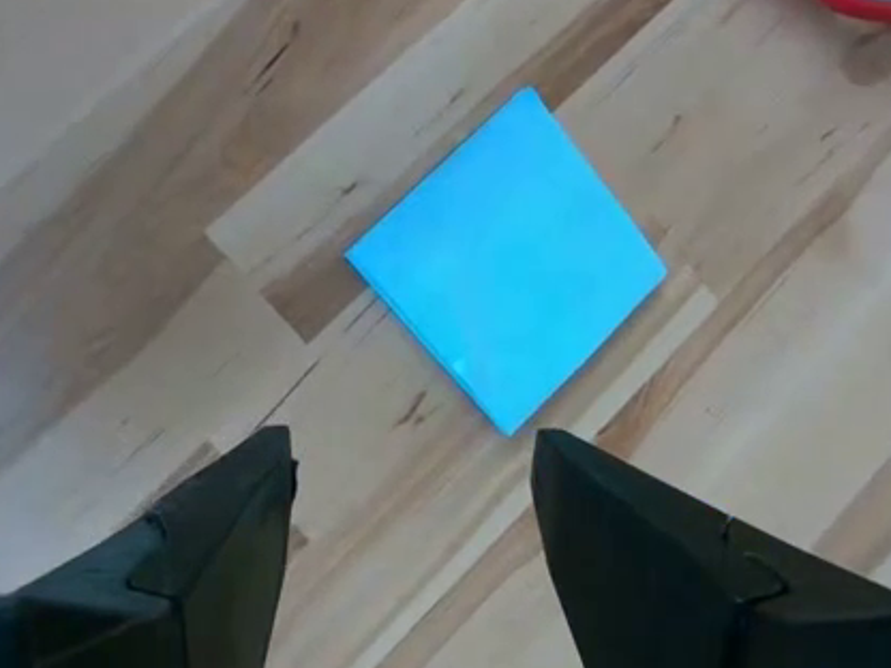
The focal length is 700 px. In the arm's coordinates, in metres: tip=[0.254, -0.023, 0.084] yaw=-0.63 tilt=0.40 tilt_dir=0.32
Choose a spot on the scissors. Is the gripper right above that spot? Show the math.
Scissors: at (864, 1)
Spot straight below the gripper: (316, 398)
Error right in the picture ≈ 0.187 m
Error up in the picture ≈ 0.130 m
Picture right, in the arm's axes = (cos(yaw), sin(yaw)) = (cos(-0.63), sin(-0.63)) = (0.808, -0.589)
Picture up, in the arm's axes = (-sin(yaw), cos(yaw)) = (0.589, 0.808)
Move = error right × picture right + error up × picture up = 0.187 × (0.808, -0.589) + 0.130 × (0.589, 0.808) = (0.228, -0.005) m
Goal = tip + move = (0.254, -0.023) + (0.228, -0.005) = (0.482, -0.028) m
Distance to move = √(0.228² + (-0.005)²) = 0.228 m
Lined up (within 0.02 m)? 0.228 ≥ 0.02, so no
